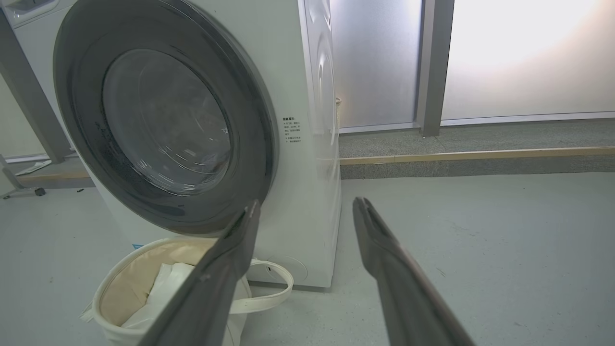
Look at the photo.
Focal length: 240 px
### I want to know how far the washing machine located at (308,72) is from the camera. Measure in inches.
In camera coordinates, the washing machine located at (308,72) has a depth of 16in.

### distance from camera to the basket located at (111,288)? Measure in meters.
In camera coordinates, the basket located at (111,288) has a depth of 0.51m.

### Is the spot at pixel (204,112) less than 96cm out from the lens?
yes

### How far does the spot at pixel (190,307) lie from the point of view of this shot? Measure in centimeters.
The distance from the camera to the spot at pixel (190,307) is 6cm.

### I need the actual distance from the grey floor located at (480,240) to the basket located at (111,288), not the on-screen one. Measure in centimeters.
The direct distance between the grey floor located at (480,240) and the basket located at (111,288) works out to 103cm.

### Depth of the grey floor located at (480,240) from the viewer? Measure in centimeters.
In this image, the depth of the grey floor located at (480,240) is roughly 76cm.

